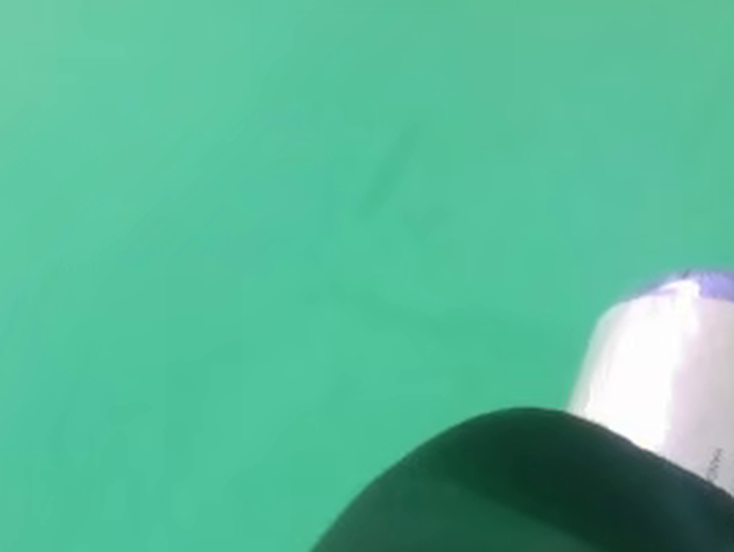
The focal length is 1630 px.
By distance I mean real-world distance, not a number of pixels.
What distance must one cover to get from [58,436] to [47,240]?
10.5 cm

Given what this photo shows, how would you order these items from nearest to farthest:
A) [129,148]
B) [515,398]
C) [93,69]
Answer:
[515,398], [129,148], [93,69]

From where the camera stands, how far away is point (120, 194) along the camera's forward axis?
0.63 meters

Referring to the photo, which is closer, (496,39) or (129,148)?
(496,39)

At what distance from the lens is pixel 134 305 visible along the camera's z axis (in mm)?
583

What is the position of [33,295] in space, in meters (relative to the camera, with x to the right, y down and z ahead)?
(-0.127, 0.007, 0.622)

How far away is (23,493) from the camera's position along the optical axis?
0.56 m

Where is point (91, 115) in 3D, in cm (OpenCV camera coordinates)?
(-11.3, -6.5, 67.4)

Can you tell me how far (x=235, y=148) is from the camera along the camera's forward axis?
0.60m

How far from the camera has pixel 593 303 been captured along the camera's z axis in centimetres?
46.1

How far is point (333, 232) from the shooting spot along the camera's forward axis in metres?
0.54

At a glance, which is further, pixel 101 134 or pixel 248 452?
pixel 101 134

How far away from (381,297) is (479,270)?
0.113ft

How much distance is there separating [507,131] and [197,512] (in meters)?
0.15

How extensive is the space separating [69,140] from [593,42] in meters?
0.24

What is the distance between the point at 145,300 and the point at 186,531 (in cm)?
10.9

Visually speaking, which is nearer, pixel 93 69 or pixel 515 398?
pixel 515 398

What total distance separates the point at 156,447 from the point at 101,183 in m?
0.15

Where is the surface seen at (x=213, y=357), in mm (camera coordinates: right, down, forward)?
(-51, 27, 540)

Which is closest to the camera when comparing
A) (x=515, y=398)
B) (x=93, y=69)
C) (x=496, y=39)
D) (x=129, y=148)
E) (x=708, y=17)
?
(x=515, y=398)

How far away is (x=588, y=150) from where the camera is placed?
0.50 meters

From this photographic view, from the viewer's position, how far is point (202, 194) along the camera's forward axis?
1.964 ft

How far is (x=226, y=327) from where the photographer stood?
546mm
